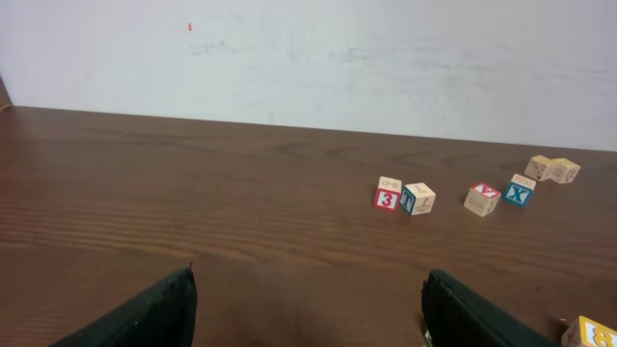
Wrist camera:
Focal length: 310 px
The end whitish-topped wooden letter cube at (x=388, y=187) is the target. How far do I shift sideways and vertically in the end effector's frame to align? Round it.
right by 4 in, down by 5 in
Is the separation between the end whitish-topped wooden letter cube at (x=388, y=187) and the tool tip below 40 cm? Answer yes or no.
yes
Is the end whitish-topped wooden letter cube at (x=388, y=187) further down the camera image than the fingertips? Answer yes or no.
no
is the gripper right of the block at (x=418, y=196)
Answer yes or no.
no
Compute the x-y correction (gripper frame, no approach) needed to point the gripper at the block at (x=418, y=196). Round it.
right by 5 in, down by 5 in
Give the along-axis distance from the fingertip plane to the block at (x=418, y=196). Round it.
10 in
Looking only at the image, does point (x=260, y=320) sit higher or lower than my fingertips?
lower
